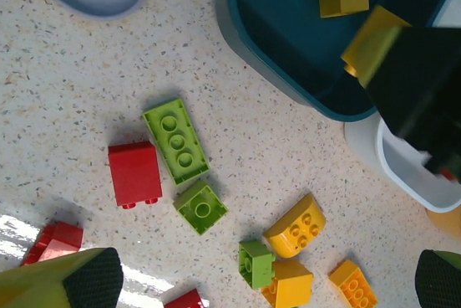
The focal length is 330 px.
Estimate how far from the lens the small green brick near <255, 259> is. Measure in mm. A rough figure will do. Spell it out. Two hundred eighty-four millimetres.
fingertips to the yellow brick near <301, 224> under 400 millimetres? Yep.
Lateral offset direction of the small green brick near <255, 259> relative to the TCP: left or right? Left.
